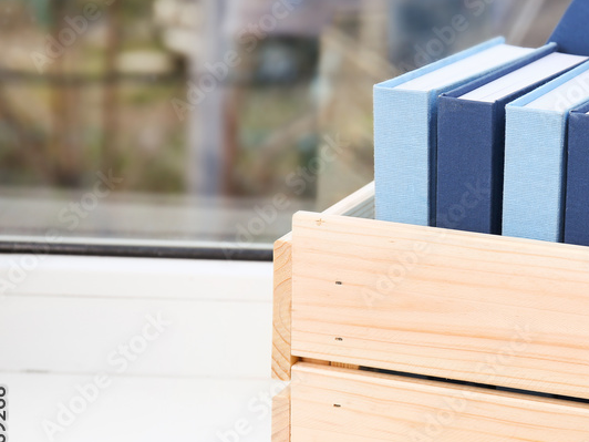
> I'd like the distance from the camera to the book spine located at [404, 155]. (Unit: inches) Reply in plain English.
The depth of the book spine located at [404, 155] is 32.0 inches.
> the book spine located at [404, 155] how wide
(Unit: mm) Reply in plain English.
To grasp the book spine located at [404, 155], the gripper must open about 29 millimeters.
